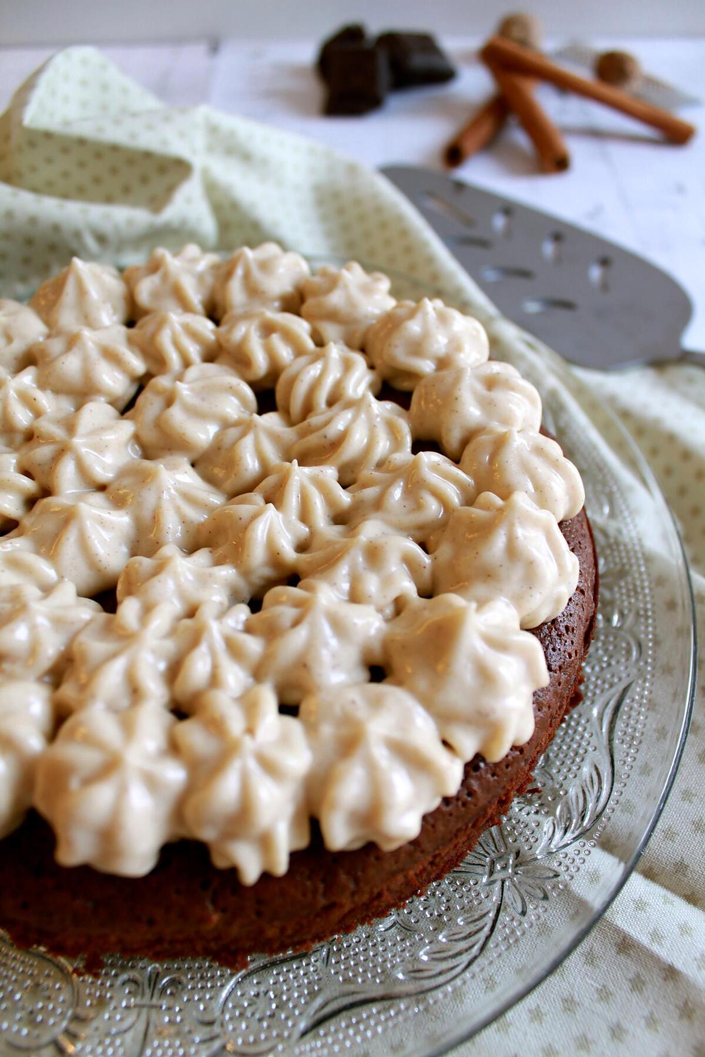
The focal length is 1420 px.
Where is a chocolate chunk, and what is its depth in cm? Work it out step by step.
Pixel: (415, 59)
Edges: (376, 39), (452, 78)
Size in pixels = √((452 - 376)² + (78 - 39)²) = 85 px
Real size ≈ 3.2 cm
Distance = focal length · real size / size in pixels = 1420 · 3.2 / 85 = 53.5 cm
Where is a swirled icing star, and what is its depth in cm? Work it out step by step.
Pixel: (244, 781)
Edges: (231, 699), (255, 881)
Size in pixels = √((255 - 231)² + (881 - 699)²) = 184 px
Real size ≈ 3.5 cm
Distance = focal length · real size / size in pixels = 1420 · 3.5 / 184 = 27.0 cm
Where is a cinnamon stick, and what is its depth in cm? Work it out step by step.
Pixel: (584, 88)
Edges: (484, 46), (694, 132)
Size in pixels = √((694 - 484)² + (132 - 46)²) = 227 px
Real size ≈ 8.4 cm
Distance = focal length · real size / size in pixels = 1420 · 8.4 / 227 = 52.5 cm
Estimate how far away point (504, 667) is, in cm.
28.3
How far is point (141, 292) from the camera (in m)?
0.353
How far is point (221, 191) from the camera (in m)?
0.429
